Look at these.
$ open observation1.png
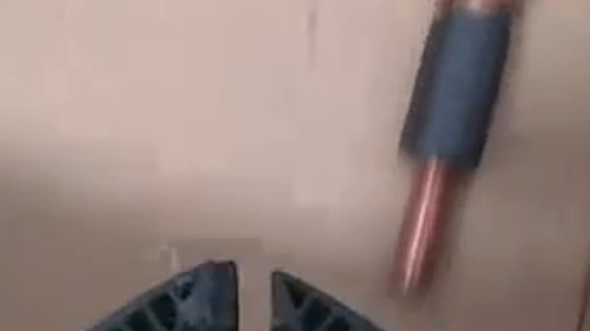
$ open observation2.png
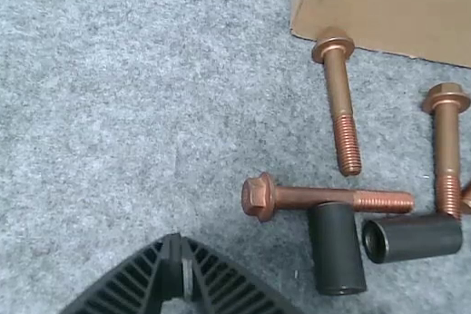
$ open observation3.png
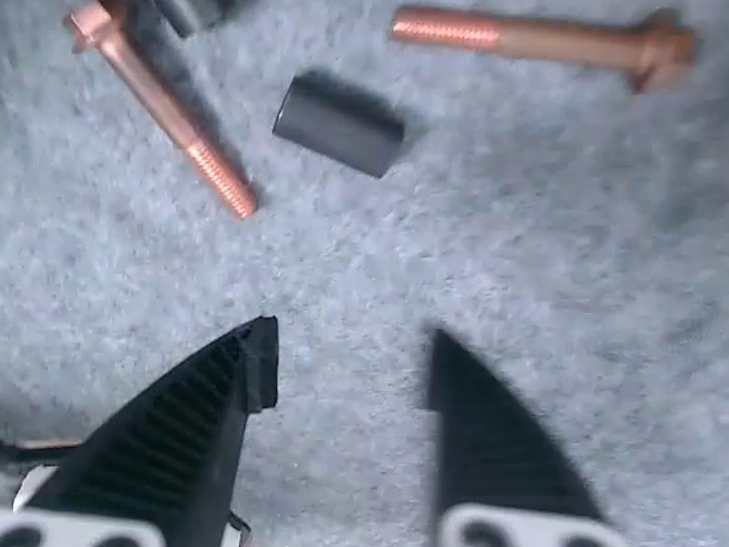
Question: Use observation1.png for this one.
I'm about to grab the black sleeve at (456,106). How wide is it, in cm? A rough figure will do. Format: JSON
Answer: {"answer_cm": 2}

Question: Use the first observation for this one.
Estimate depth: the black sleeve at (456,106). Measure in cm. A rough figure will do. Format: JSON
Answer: {"answer_cm": 20}

